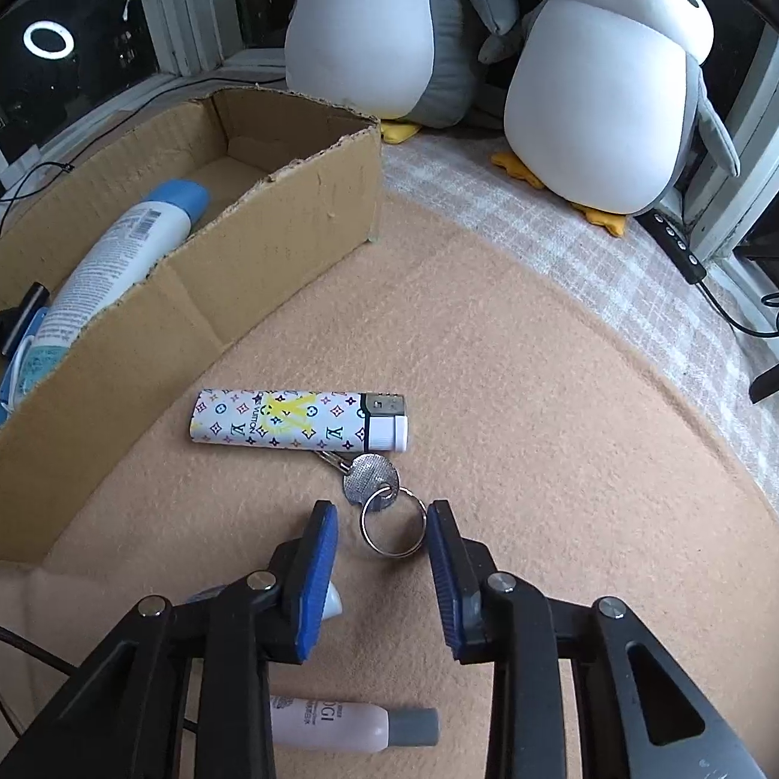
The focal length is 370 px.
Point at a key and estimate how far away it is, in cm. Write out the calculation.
Pixel: (367, 471)
Opposite edges: (356, 504), (358, 456)
Apparent span = sqrt((358 - 356)^2 + (504 - 456)^2) = 48 px
True span: about 1.7 cm
Distance from the camera = focal length * true span / apparent span = 370 * 1.7 / 48 = 13.1 cm
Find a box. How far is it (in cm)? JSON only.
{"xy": [290, 169], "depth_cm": 10.0}
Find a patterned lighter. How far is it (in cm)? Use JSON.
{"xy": [236, 417], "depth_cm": 12.9}
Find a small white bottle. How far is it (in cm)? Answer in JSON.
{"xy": [326, 725], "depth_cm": 8.7}
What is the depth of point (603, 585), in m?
0.118
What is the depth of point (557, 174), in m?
0.174
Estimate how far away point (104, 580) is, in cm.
11.5
